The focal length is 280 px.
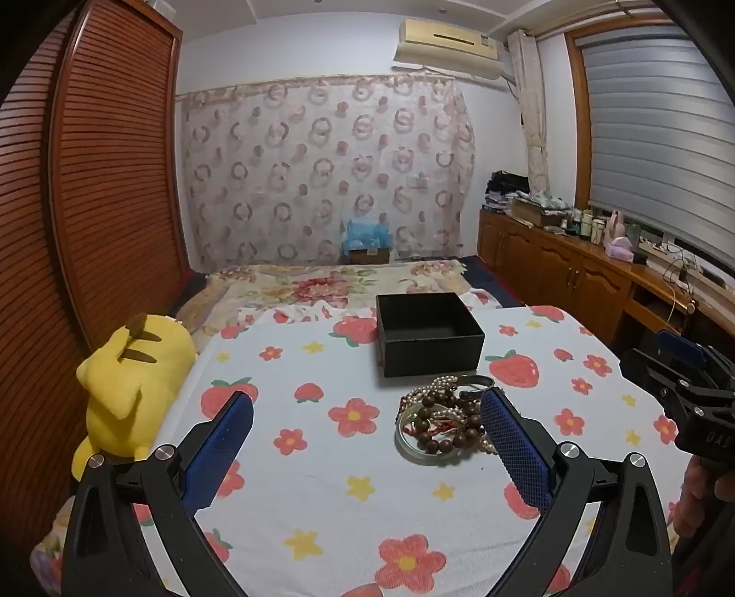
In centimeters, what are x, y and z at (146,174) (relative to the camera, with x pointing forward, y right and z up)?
(76.2, -87.9, 54.9)

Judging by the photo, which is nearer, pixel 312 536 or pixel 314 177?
pixel 312 536

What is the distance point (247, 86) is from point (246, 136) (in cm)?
44.1

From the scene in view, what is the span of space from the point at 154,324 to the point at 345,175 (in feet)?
5.92

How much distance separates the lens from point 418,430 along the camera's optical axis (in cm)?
26.9

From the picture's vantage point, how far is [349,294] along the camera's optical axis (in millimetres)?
1246

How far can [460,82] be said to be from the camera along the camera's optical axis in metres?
1.65

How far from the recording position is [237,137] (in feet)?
5.49

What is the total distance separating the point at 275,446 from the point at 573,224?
2063 mm

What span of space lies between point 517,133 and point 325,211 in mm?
1847

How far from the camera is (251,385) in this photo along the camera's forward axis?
13.36 inches

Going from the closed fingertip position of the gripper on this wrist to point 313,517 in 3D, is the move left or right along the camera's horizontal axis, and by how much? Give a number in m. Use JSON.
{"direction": "left", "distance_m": 0.045}

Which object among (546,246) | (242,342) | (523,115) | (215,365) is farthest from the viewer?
(523,115)

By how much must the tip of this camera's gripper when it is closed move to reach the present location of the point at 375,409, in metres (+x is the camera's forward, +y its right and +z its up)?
(0.176, 0.009, -0.075)

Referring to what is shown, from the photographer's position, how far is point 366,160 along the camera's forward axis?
193.4 cm

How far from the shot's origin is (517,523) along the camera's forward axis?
0.17 metres

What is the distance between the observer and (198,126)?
1.55 metres

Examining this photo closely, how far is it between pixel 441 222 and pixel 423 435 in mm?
2172

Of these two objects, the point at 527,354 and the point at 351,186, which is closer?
the point at 527,354

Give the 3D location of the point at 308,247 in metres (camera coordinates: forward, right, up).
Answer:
(2.182, -0.473, 0.515)

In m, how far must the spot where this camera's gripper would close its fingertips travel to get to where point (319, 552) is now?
0.16

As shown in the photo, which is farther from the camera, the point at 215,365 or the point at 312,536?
the point at 215,365

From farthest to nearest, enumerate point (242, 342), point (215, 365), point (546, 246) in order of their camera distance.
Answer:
point (546, 246), point (242, 342), point (215, 365)

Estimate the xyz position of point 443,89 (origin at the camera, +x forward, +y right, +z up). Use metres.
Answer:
(1.669, 0.603, 1.775)

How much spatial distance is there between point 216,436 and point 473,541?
219 mm

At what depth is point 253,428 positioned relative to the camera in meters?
0.28

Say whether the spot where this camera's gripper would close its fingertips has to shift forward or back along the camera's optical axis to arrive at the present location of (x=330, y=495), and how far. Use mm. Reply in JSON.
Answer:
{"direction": "forward", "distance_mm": 81}
